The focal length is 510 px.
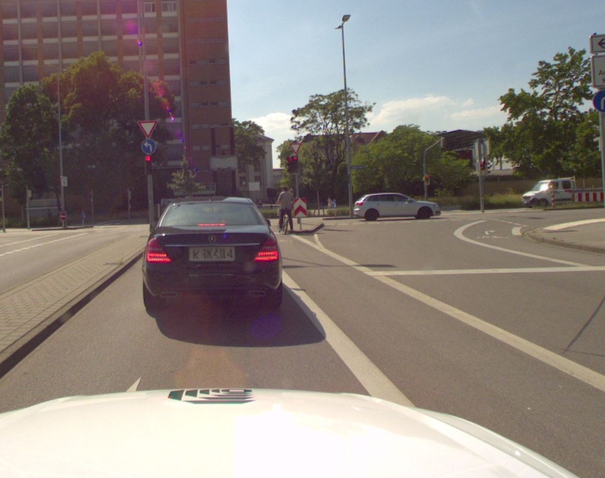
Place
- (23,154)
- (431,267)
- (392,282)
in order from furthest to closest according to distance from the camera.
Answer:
(23,154)
(431,267)
(392,282)

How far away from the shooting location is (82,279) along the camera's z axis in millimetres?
8302

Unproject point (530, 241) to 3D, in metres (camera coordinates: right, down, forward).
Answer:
(6.32, 0.00, 16.43)

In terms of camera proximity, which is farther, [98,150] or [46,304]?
[98,150]

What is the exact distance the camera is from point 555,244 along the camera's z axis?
15768 millimetres

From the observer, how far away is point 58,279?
27.3ft

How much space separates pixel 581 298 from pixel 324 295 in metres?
3.50

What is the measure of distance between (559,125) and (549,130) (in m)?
0.86

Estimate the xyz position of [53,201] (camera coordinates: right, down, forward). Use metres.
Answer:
(-36.15, -5.10, 68.47)

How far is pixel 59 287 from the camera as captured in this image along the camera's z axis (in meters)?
7.65

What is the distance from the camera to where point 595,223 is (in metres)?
20.1

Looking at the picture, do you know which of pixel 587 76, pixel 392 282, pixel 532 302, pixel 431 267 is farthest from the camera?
pixel 587 76

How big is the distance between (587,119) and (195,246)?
195 ft

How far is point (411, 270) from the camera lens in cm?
1072

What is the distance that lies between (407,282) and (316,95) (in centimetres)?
7076

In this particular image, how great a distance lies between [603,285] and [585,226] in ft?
38.2

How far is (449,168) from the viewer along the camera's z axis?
55.1 m

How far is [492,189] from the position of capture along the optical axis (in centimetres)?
6778

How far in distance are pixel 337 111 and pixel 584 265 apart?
69.7 m

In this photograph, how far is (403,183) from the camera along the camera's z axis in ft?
188

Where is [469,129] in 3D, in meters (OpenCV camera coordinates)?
(24.03, -16.60, 82.54)

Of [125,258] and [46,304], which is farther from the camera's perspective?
[125,258]
